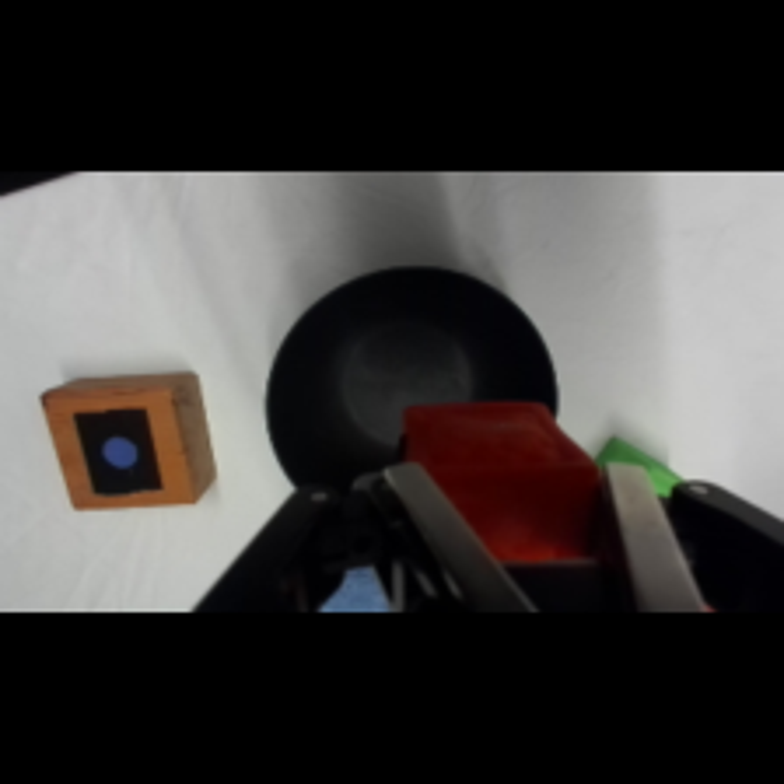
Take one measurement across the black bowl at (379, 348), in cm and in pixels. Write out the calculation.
Real span ≈ 16.2 cm
Edges: (266, 416), (528, 318)
Apparent span = √((528 − 266)² + (416 − 318)²) = 280 px
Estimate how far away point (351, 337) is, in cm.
29.5
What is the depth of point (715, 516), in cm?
10.0
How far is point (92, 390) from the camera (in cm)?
27.9
